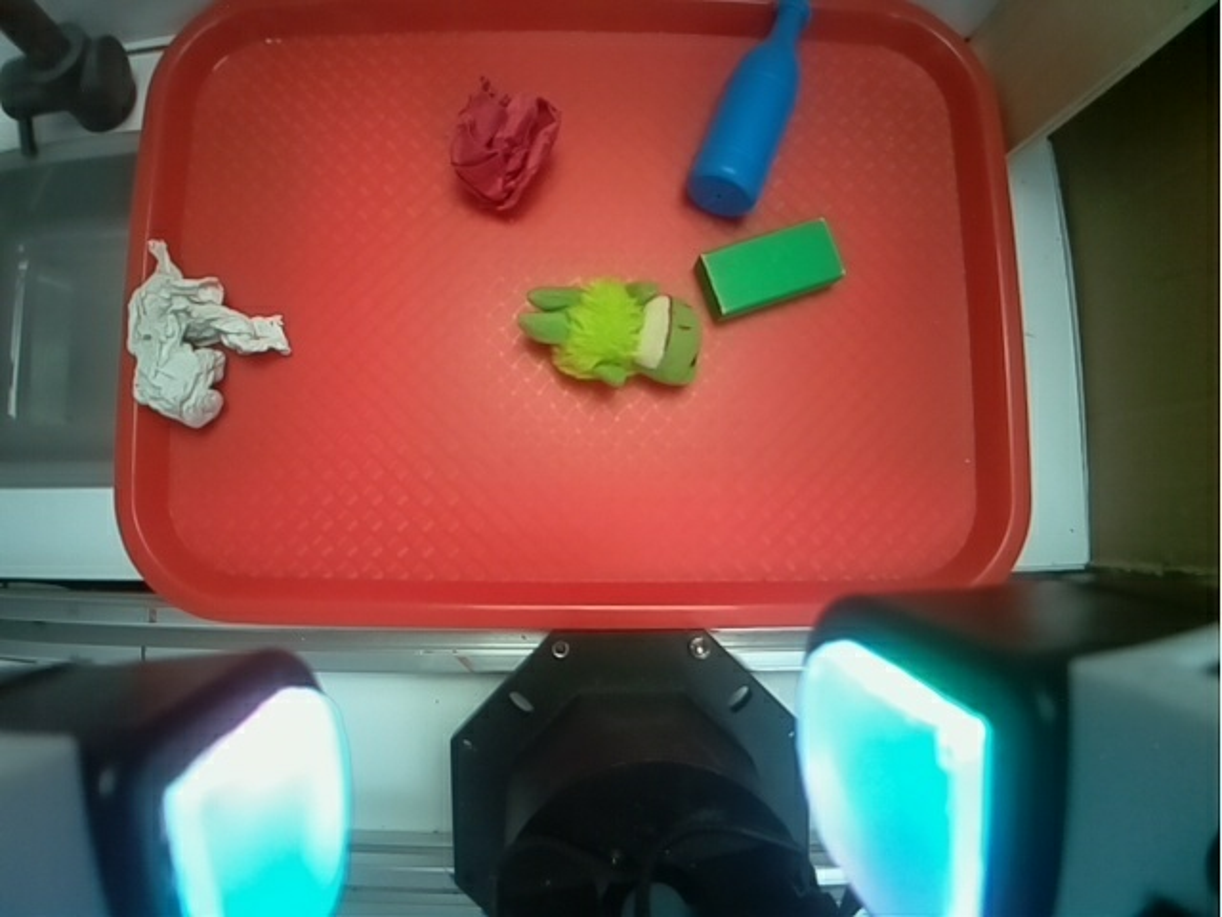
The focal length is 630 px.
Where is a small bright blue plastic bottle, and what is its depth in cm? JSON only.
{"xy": [745, 134], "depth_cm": 26.8}
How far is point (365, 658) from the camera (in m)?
0.283
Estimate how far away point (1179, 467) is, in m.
0.251
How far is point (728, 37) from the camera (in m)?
0.300
